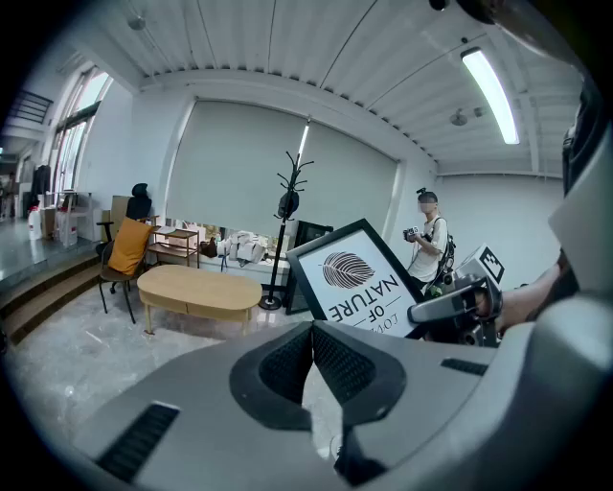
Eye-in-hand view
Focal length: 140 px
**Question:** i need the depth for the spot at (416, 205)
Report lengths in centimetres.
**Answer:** 224 centimetres

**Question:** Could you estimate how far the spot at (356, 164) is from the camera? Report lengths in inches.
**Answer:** 80 inches

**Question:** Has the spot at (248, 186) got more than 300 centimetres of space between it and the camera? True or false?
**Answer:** false

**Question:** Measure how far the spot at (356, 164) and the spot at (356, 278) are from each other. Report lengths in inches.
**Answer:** 93 inches

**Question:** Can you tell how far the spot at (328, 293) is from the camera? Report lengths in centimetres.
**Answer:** 19 centimetres

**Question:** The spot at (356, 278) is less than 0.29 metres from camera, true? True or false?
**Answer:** true

